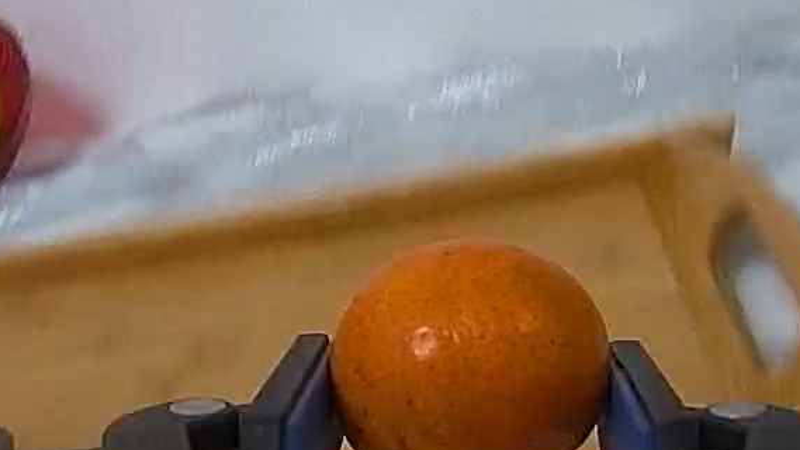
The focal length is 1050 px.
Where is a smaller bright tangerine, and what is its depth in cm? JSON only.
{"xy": [470, 355], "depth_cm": 12.2}
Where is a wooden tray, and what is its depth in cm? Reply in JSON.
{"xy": [48, 342], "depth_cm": 39.8}
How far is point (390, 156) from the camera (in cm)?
55.8
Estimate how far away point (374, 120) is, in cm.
61.8
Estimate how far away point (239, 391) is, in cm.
34.4
